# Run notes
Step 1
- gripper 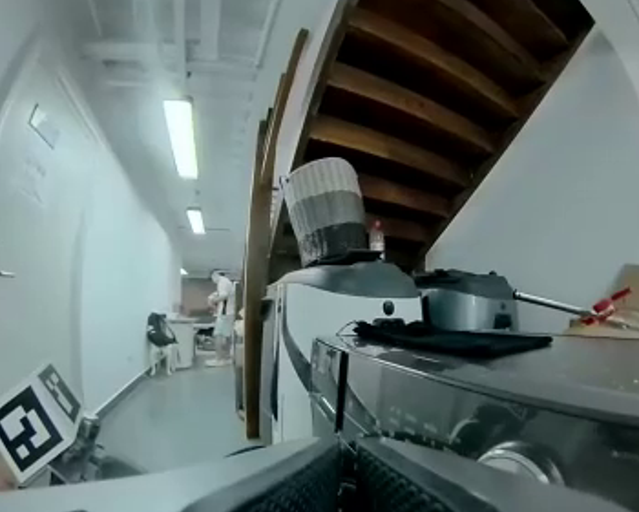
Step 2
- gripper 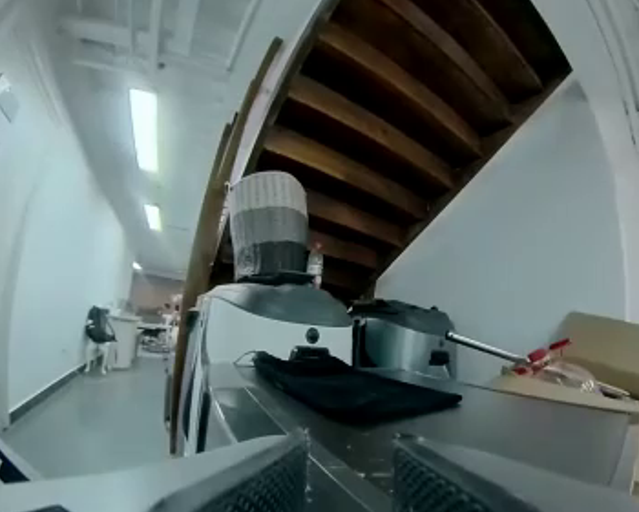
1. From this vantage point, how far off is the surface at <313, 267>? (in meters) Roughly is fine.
1.16 meters
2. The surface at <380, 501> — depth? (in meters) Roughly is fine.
0.12 meters
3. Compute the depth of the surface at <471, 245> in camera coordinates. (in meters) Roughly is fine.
1.58 meters
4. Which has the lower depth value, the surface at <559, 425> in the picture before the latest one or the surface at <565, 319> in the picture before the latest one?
the surface at <559, 425> in the picture before the latest one
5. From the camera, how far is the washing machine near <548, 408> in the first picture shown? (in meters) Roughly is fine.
0.12 meters
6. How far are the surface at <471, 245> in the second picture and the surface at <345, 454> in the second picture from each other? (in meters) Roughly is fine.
1.70 meters
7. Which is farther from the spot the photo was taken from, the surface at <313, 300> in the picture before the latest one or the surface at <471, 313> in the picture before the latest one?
the surface at <471, 313> in the picture before the latest one
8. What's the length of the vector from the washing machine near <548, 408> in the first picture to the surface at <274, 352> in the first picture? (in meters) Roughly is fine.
1.05 meters
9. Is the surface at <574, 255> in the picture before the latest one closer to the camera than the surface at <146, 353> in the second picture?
yes
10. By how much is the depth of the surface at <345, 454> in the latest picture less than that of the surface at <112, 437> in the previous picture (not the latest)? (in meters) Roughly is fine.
1.25 meters
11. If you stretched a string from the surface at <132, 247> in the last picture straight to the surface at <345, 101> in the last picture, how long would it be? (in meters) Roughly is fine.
3.98 meters
